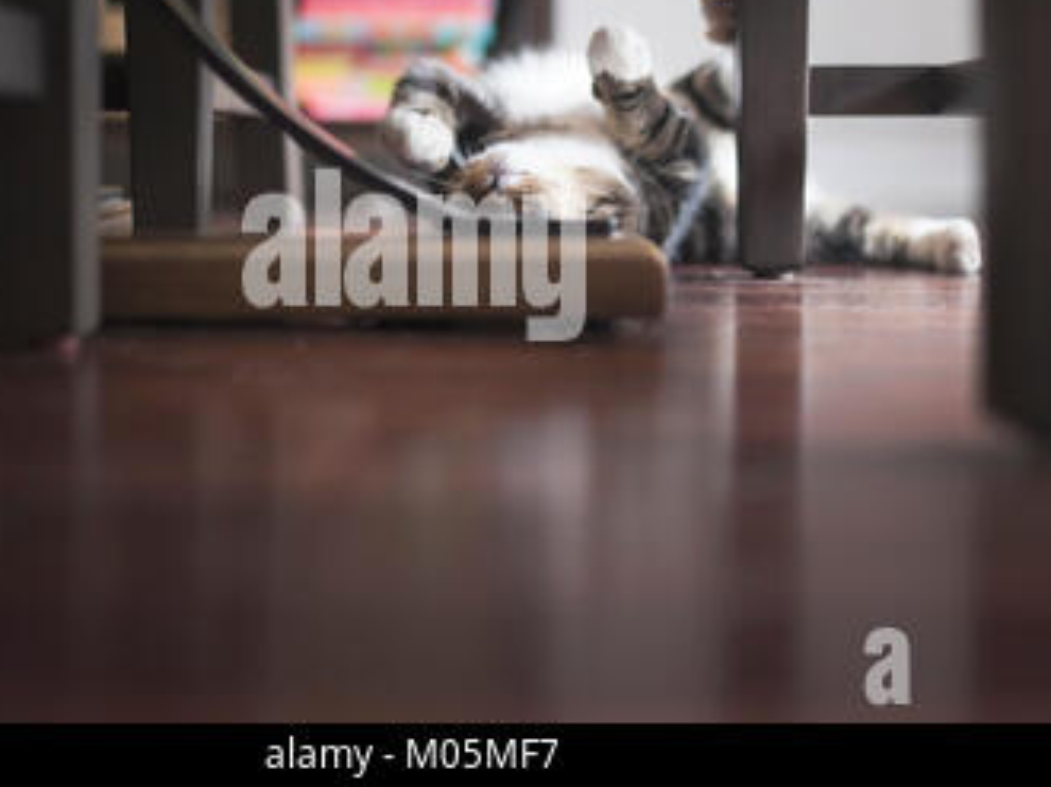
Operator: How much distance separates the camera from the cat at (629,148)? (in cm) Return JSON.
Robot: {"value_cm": 154.8}
